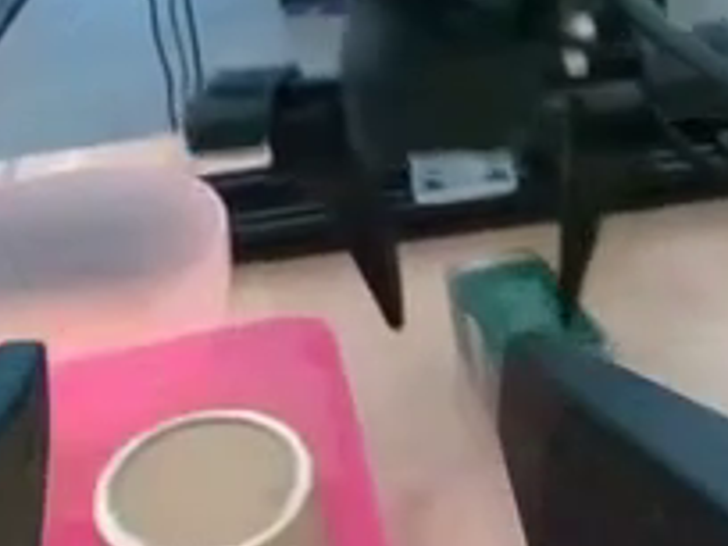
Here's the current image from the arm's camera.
Query: Distance from the spot at (19,390) to the spot at (8,112) in millimeters?
Result: 3037 mm.
Query: Distance from the spot at (351,283) to the spot at (205,198) in millimeters?
Result: 89 mm.
Query: Distance from the spot at (533,476) to the spot at (333,140) in millimeters?
Result: 294 mm.
Query: How far away does the spot at (8,112) sit from the point where this was shot in millimeters?
Result: 2953 mm.
